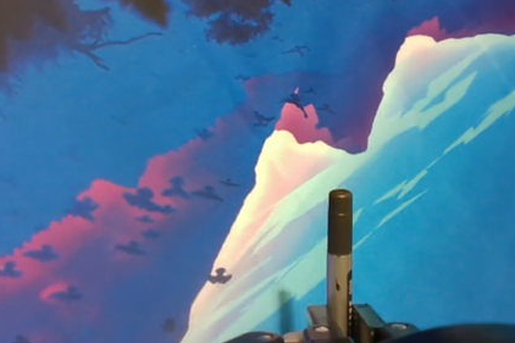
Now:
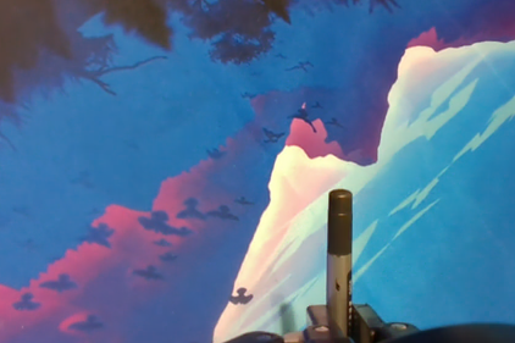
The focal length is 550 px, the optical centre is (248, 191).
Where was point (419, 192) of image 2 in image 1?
[406, 182]
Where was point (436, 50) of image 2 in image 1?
[436, 40]
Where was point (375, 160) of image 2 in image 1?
[364, 149]
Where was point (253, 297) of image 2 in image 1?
[231, 277]
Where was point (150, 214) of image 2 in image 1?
[135, 190]
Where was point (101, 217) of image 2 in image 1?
[87, 191]
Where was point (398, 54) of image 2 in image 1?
[397, 42]
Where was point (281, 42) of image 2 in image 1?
[279, 24]
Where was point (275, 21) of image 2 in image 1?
[274, 2]
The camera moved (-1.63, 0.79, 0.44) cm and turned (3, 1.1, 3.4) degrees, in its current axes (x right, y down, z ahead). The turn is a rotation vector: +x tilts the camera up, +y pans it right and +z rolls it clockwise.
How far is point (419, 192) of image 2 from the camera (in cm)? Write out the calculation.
In image 1: (406, 182)
Lens distortion: small
With the camera's turn undone = (406, 182) rotated by (-3, -1.1, -3.4) degrees = (395, 202)
Shift in x = 395 - 419 = -24 px
Pixels from centre = 395 - 248 = 147 px
Depth = (focal length * move right - pixels from centre * move ahead) / shift = (550 * (-1.63) - 147 * 0.44) / (-24) = (-896.5 - 64.68) / (-24) = -961.18 / (-24) = 40.0 cm
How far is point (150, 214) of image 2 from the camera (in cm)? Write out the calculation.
In image 1: (135, 190)
Lens distortion: small
With the camera's turn undone = (135, 190) rotated by (-3, -1.1, -3.4) degrees = (125, 226)
Shift in x = 125 - 150 = -25 px
Pixels from centre = 125 - 248 = -123 px
Depth = (focal length * move right - pixels from centre * move ahead) / shift = (550 * (-1.63) - (-123) * 0.44) / (-25) = (-896.5 - (-54.12)) / (-25) = -842.38 / (-25) = 33.7 cm
